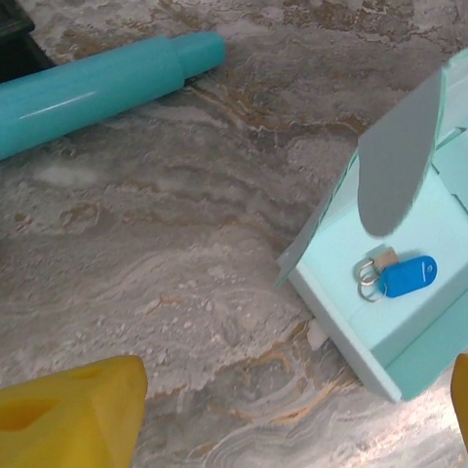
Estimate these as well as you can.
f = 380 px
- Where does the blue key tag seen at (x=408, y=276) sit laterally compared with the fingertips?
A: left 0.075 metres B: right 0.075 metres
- B
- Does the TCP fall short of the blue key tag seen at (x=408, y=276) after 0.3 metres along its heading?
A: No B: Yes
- A
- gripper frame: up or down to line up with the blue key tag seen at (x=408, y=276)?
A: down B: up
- A
